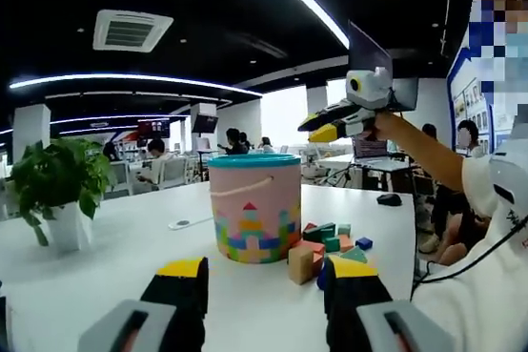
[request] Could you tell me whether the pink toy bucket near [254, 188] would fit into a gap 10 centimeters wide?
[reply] no
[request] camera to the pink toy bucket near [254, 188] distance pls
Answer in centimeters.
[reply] Roughly 34.4 centimeters from the viewpoint.
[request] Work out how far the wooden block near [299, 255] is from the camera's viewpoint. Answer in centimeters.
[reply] Its depth is about 28.7 centimeters.
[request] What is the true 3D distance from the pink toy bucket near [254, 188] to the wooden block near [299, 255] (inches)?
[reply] roughly 5.3 inches
